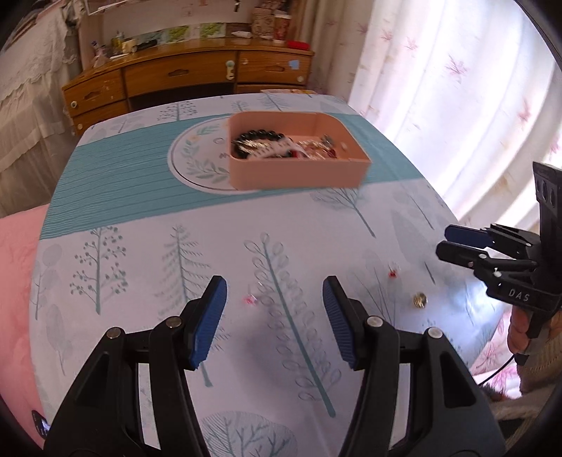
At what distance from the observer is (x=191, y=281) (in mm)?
184

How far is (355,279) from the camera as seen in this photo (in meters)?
0.205

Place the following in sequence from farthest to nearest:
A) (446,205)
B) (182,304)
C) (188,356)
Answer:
(446,205)
(182,304)
(188,356)

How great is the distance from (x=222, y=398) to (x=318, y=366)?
0.084 metres

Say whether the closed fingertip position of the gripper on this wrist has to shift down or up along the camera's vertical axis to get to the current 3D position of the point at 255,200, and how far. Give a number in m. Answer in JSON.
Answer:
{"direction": "up", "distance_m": 0.059}

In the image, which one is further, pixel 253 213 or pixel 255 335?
pixel 253 213

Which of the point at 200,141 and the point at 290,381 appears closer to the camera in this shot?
the point at 290,381

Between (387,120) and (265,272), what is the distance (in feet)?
1.985

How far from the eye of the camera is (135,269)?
0.590ft

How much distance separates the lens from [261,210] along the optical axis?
24.3cm

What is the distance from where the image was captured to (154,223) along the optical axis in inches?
8.45

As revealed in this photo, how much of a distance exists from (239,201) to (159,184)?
0.366ft

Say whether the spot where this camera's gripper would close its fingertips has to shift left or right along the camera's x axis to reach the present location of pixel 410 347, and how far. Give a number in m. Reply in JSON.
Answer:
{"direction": "right", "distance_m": 0.052}

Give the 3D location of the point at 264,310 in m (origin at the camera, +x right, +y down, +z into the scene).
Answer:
(-0.010, 0.078, 0.177)

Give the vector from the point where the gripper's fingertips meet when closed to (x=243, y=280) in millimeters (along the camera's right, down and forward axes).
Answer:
(-29, 19, 61)

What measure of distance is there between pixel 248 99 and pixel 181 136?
0.201 m

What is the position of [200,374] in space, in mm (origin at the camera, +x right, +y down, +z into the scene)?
(-61, 124, 135)

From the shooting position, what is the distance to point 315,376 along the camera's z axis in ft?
0.475

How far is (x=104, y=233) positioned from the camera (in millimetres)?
195

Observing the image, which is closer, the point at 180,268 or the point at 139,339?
the point at 139,339

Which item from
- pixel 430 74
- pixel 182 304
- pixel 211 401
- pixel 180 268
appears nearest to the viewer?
pixel 211 401

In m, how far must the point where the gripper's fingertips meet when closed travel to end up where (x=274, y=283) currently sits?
0.067

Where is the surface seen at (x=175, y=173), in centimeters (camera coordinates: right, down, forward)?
(-13.5, -6.4, 26.4)

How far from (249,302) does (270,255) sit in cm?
5.3

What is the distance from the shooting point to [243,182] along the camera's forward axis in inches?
9.78

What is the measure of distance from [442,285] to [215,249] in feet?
0.919

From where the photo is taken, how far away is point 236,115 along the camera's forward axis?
289 millimetres
